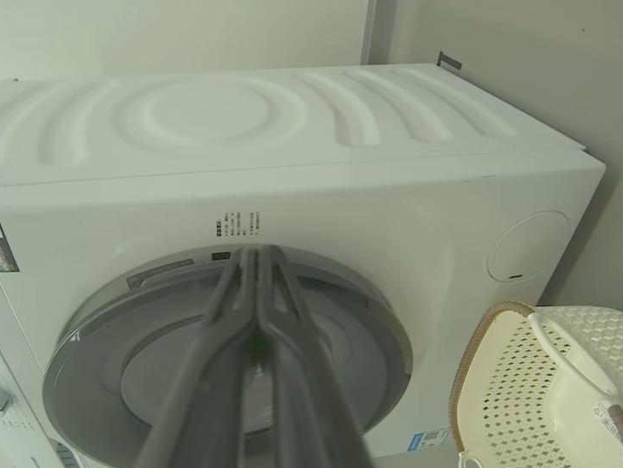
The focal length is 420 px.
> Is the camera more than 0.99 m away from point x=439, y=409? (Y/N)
N
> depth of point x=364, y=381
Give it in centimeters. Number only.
57.7
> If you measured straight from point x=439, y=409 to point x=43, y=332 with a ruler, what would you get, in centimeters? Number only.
62.0
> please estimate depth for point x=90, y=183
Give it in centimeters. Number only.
38.5
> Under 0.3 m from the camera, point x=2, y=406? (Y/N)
N
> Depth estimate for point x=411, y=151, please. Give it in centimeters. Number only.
49.7
